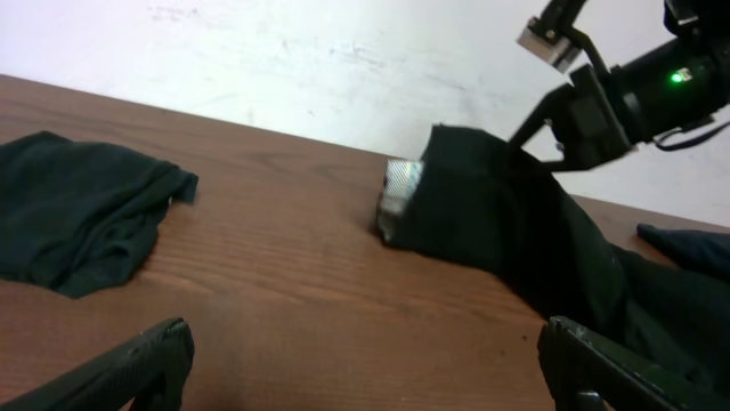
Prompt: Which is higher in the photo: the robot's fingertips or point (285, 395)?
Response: The robot's fingertips.

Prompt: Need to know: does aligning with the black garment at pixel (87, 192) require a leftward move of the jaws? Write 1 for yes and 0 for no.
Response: 1

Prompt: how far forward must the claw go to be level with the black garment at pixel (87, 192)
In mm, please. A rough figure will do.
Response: About 217 mm.

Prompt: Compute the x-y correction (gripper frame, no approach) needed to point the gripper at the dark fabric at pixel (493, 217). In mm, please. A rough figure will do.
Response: 130 mm right and 108 mm down.

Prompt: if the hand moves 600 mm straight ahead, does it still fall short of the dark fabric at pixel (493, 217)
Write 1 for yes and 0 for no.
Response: 0

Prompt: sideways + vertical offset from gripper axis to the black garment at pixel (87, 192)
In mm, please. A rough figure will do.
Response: 242 mm left and 56 mm down.

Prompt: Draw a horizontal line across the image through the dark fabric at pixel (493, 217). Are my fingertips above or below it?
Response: Below.

